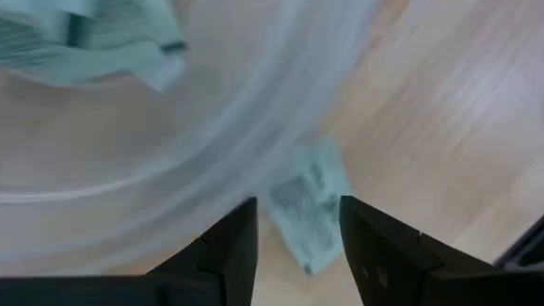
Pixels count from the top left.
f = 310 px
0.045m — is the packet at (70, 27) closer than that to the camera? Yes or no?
No
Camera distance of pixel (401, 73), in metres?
0.111m
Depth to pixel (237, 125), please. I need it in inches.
3.9in
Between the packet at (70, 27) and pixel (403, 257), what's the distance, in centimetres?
9.6cm
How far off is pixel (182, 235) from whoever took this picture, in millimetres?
109mm
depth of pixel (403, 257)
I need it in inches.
2.6in
